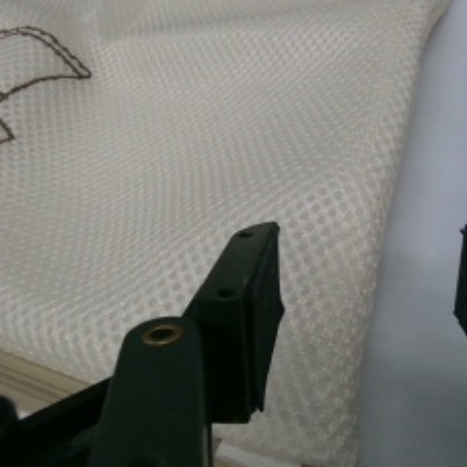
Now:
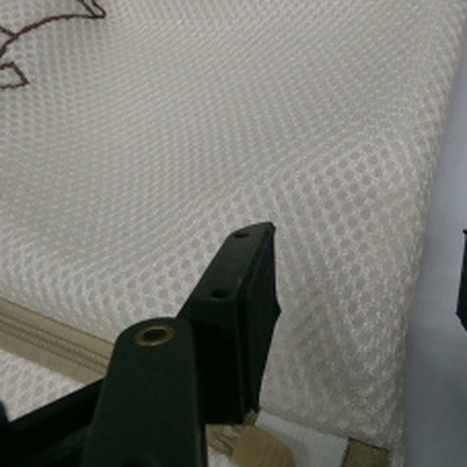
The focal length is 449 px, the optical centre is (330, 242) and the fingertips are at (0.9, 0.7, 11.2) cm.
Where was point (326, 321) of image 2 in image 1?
[282, 352]
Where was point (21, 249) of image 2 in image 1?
out of view
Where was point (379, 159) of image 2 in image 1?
[333, 201]
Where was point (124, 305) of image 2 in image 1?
[92, 342]
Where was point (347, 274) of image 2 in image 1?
[302, 307]
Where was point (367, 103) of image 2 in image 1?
[324, 150]
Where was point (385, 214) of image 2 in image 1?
[339, 251]
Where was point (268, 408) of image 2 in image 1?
[228, 438]
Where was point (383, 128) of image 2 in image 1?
[337, 172]
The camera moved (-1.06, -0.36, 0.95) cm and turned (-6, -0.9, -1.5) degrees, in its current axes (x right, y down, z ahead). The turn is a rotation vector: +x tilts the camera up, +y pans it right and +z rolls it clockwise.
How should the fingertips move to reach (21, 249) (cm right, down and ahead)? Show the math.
Same point in image 1: out of view, so can't triangulate
Estimated depth: about 14.8 cm
Right of the camera = (x - centre x) * depth / focal length = (21 - 330) * 14.8 / 449 = -10.2 cm
Down from the camera = (y - centre y) * depth / focal length = (249 - 242) * 14.8 / 449 = 0.2 cm
From the fingertips = (right, down, depth) - fingertips = (-10.2, 0.2, 14.8) - (0.9, 0.7, 11.2) = (-11.1, -0.5, 3.6) cm
Between the fingers? no
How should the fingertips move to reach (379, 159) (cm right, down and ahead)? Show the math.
Same point in image 1: (333, 201)
Lens distortion: small
Corrected for the turn = (333, 201) rotated by (6, 0.9, 1.5) degrees = (342, 153)
Parallax in x = 342 - 379 = -37 px
Pixels from centre = 342 - 330 = 12 px
Depth = (focal length * move right - pixels from centre * move ahead) / parallax = (449 * (-1.06) - 12 * 0.95) / (-37) = (-475.94 - 11.4) / (-37) = -487.34 / (-37) = 13.2 cm
Right of the camera = (x - centre x) * depth / focal length = (379 - 330) * 13.2 / 449 = 1.4 cm
Down from the camera = (y - centre y) * depth / focal length = (159 - 242) * 13.2 / 449 = -2.4 cm
From the fingertips = (right, down, depth) - fingertips = (1.4, -2.4, 13.2) - (0.9, 0.7, 11.2) = (0.5, -3.1, 2.0) cm
Between the fingers? no
